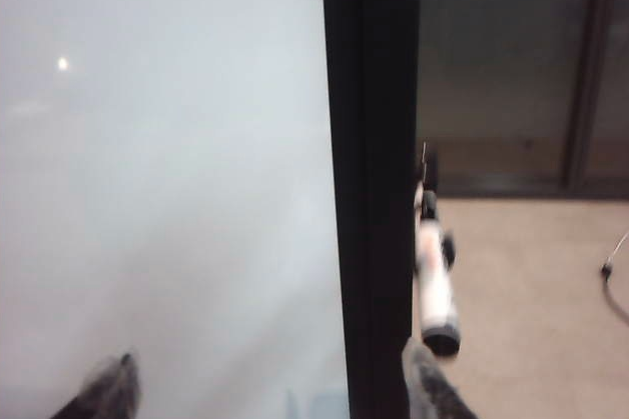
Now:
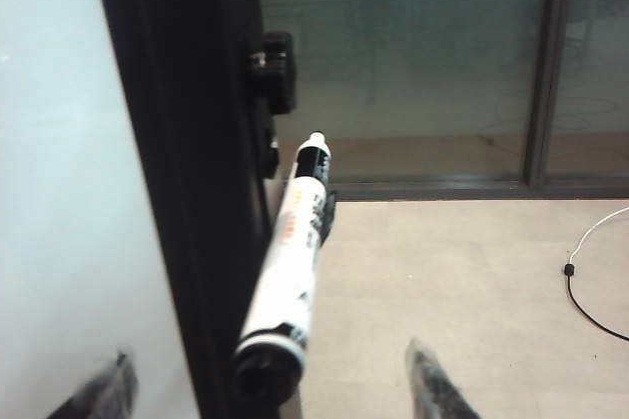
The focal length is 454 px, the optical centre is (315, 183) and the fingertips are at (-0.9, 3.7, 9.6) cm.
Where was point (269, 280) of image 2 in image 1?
[432, 295]
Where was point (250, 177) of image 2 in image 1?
[412, 236]
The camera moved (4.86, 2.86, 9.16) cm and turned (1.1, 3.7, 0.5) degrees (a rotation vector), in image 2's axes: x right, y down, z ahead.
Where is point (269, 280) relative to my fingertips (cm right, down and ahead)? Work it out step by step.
Match in image 1: (432, 295)
Lens distortion: small
With the camera's turn undone = (432, 295) rotated by (-1.1, -3.7, -0.5) degrees = (403, 302)
Disparity in x = 403 - 269 = 134 px
Pixels from centre = 403 - 315 = 88 px
Depth = (focal length × move right - pixels from centre × move ahead) / disparity = (454 × 4.86 - 88 × 9.16) / 134 = (2206.44 - 806.08) / 134 = 1400.36 / 134 = 10.5 cm
Right of the camera = (x - centre x) × depth / focal length = (269 - 315) × 10.5 / 454 = -1.1 cm
Down from the camera = (y - centre y) × depth / focal length = (280 - 183) × 10.5 / 454 = 2.2 cm
Offset = (right, down, depth) - fingertips = (-1.1, 2.2, 10.5) - (-0.9, 3.7, 9.6) = (-0.2, -1.5, 0.9) cm
Between the fingers? maybe
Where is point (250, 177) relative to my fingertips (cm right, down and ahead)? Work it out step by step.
Match in image 1: (412, 236)
Lens distortion: small
With the camera's turn undone = (412, 236) rotated by (-1.1, -3.7, -0.5) degrees = (382, 243)
Disparity in x = 382 - 250 = 132 px
Pixels from centre = 382 - 315 = 67 px
Depth = (focal length × move right - pixels from centre × move ahead) / disparity = (454 × 4.86 - 67 × 9.16) / 132 = (2206.44 - 613.72) / 132 = 1592.72 / 132 = 12.1 cm
Right of the camera = (x - centre x) × depth / focal length = (250 - 315) × 12.1 / 454 = -1.7 cm
Down from the camera = (y - centre y) × depth / focal length = (177 - 183) × 12.1 / 454 = -0.2 cm
Offset = (right, down, depth) - fingertips = (-1.7, -0.2, 12.1) - (-0.9, 3.7, 9.6) = (-0.8, -3.9, 2.5) cm
Between the fingers? no
